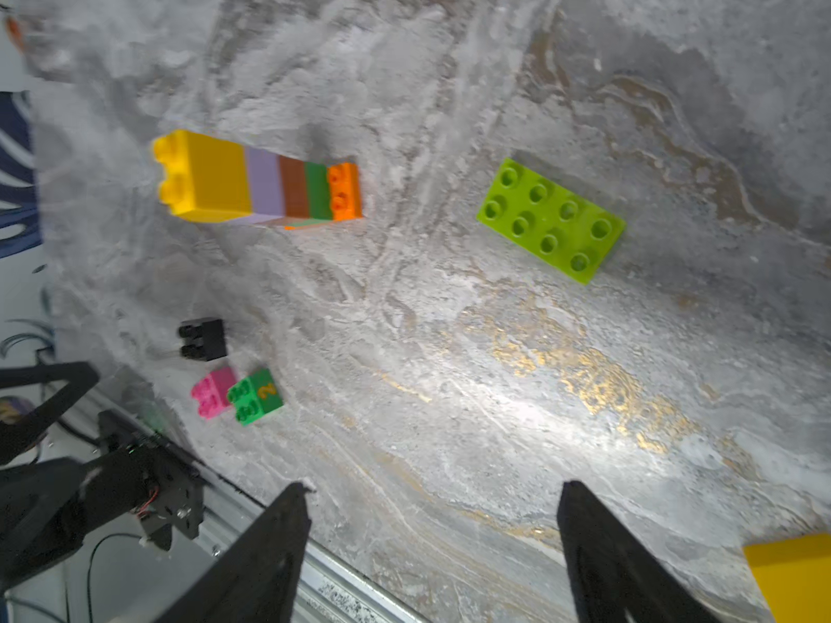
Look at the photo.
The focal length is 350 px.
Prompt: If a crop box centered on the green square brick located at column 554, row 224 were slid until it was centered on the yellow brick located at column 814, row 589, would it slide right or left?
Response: Right.

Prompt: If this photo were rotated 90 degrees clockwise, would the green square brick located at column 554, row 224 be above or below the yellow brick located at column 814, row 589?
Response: Above.

